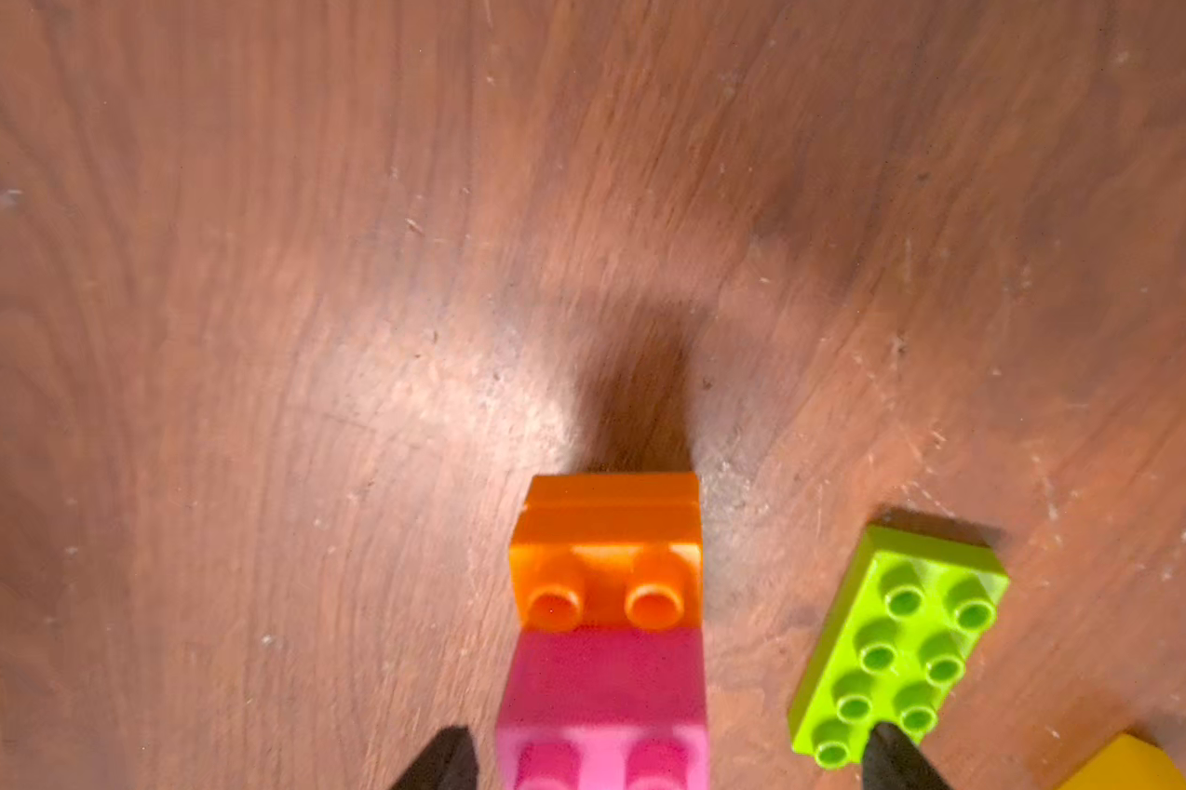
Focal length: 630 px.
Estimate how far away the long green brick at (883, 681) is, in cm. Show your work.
Real span ≈ 6.1 cm
Edges: (846, 766), (945, 540)
Span in the image = √((945 - 846)² + (766 - 540)²) = 247 px
Distance = focal length · real span / span in the image = 630 · 6.1 / 247 = 15.6 cm
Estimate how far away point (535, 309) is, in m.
0.125
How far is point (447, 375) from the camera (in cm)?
13.2
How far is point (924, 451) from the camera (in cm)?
13.7
